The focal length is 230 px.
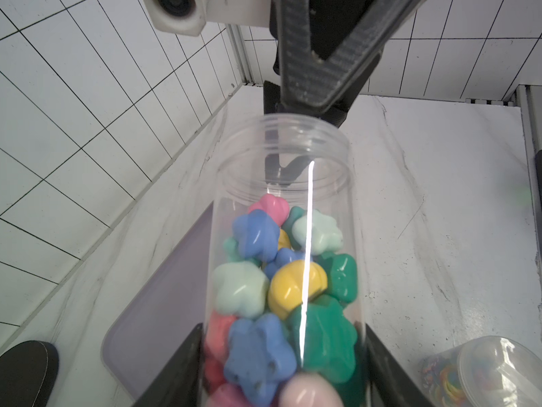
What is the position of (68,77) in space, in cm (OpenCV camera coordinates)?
(-34.2, -19.9, 40.0)

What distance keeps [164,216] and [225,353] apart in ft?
1.475

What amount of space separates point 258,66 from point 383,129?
0.461 m

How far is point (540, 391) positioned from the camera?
144mm

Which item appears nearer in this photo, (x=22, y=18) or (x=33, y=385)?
(x=33, y=385)

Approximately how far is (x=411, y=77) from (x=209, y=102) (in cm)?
54.5

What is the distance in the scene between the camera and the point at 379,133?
0.481 meters

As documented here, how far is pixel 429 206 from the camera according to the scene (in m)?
0.364

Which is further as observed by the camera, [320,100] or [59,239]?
[59,239]

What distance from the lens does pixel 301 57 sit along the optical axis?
0.237ft

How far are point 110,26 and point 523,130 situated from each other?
787 millimetres

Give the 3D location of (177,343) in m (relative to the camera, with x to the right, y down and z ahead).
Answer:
(-0.129, 0.182, 0.321)

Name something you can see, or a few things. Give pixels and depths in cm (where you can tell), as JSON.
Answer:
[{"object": "tilted jar", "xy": [289, 140]}, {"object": "candies", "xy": [295, 288], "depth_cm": 6.5}, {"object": "tray", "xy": [159, 310], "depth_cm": 35.2}]

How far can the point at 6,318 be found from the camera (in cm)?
39.8

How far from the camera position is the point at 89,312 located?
0.379 m

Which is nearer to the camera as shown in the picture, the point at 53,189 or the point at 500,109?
the point at 53,189

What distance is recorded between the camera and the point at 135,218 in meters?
0.481

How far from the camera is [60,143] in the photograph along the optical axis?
1.344 feet
